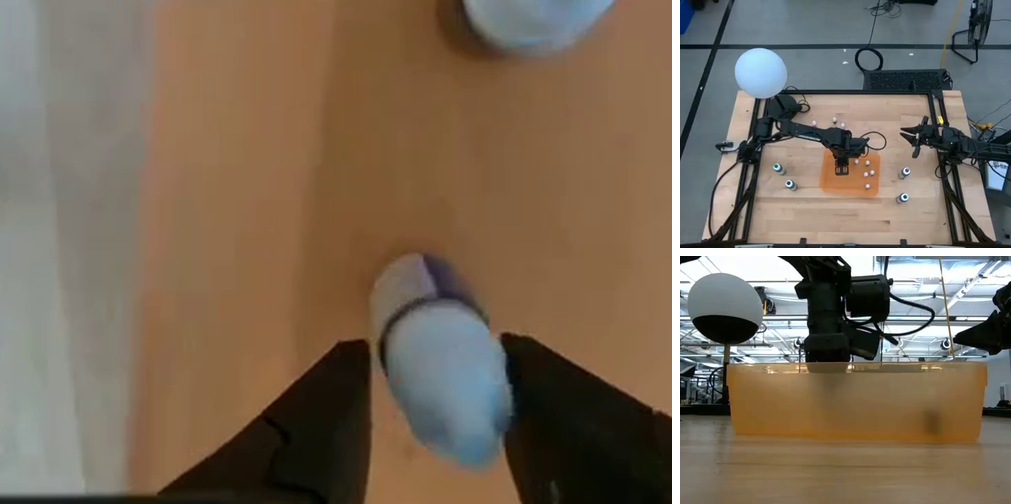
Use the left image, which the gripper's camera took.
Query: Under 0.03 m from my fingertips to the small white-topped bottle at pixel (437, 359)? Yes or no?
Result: yes
